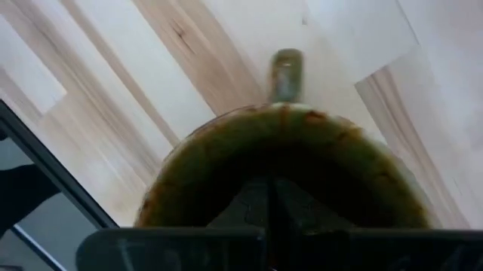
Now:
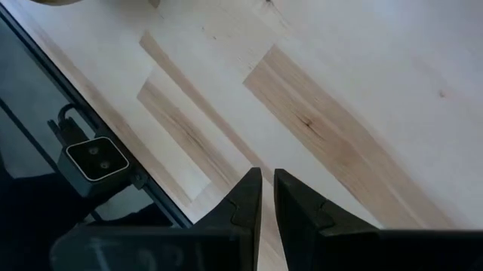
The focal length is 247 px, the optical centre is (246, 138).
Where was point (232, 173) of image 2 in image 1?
[93, 84]
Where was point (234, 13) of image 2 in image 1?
out of view
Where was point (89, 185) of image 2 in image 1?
out of view
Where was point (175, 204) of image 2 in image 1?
[20, 119]
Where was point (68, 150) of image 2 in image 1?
out of view
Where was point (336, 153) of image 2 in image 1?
[205, 71]
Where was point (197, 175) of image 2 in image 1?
[49, 83]
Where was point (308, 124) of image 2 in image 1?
[180, 34]
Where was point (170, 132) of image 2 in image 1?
[10, 20]
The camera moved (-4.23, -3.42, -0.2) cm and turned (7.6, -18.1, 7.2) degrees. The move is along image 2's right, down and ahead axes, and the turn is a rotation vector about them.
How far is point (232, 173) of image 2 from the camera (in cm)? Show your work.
In image 1: (93, 84)
Lens distortion: small
With the camera's turn undone = (93, 84) rotated by (-7.6, 18.1, -7.2) degrees = (184, 135)
Shift in x = 184 - 232 = -48 px
Pixels from centre = 184 - 246 = -62 px
Depth = (focal length * move right - pixels from centre * move ahead) / shift = (247 * (-4.23) - (-62) * (-0.2)) / (-48) = (-1044.81 - 12.4) / (-48) = -1057.21 / (-48) = 22.0 cm
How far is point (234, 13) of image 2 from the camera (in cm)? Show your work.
In image 1: out of view, so can't triangulate
Estimated depth: about 18.4 cm
